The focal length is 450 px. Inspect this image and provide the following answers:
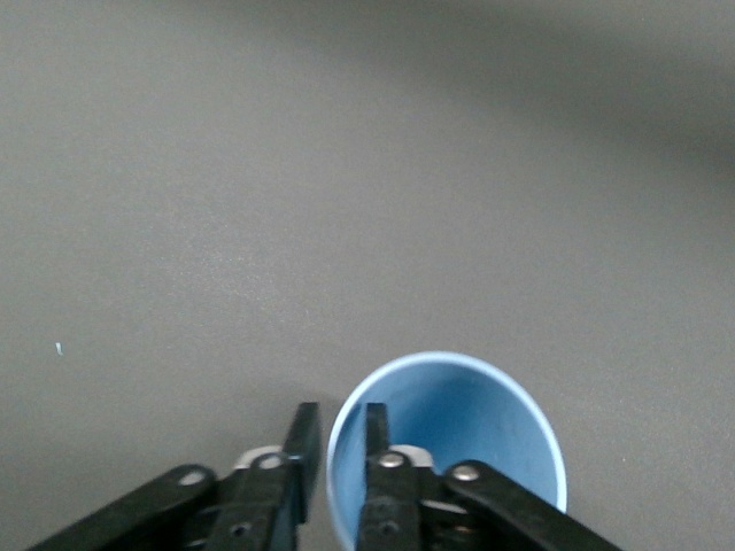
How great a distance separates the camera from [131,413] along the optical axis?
258mm

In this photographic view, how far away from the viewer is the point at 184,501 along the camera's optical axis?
4.08 inches

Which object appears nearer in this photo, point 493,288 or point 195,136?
point 493,288

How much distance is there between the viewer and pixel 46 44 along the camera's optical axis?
0.358 metres

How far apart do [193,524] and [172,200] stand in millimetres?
250

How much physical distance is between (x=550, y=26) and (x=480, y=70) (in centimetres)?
7.4

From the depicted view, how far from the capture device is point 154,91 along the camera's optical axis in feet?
1.115

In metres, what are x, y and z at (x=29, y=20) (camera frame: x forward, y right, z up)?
(0.367, -0.283, 0.215)

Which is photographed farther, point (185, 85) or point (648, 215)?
point (185, 85)

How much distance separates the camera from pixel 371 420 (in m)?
0.146

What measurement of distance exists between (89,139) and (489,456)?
34.3cm

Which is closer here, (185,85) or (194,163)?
(194,163)

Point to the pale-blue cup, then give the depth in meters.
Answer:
[459, 426], 0.196 meters

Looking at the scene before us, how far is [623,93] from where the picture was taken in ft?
1.079

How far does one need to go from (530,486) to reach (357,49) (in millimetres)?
326

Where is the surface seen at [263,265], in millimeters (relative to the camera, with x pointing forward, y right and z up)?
(288, -70, 10)

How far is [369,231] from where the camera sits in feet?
0.967

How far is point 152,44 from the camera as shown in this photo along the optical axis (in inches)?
14.02
